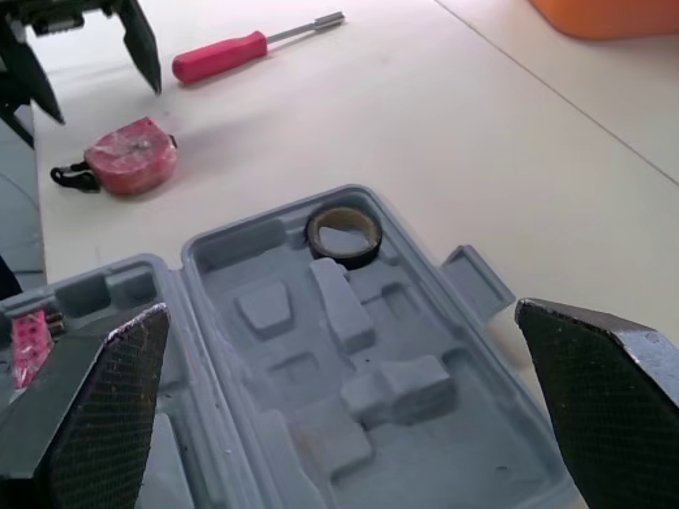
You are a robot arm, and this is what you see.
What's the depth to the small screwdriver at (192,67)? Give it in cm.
42.5 cm

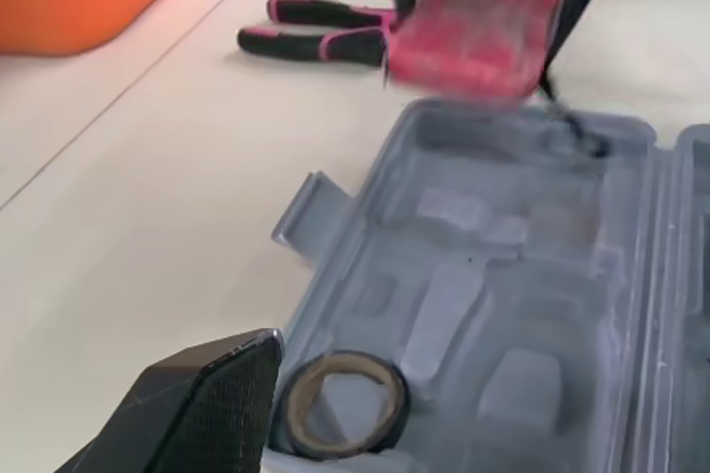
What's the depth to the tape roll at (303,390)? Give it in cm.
21.9 cm

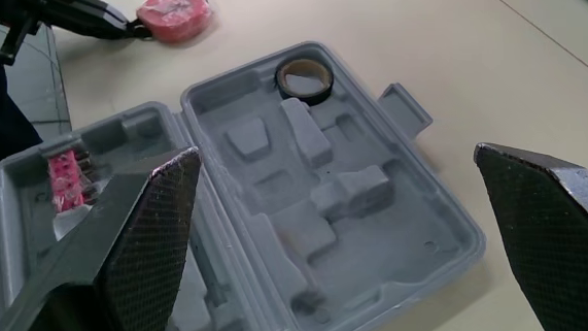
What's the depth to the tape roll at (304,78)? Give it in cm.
31.3 cm

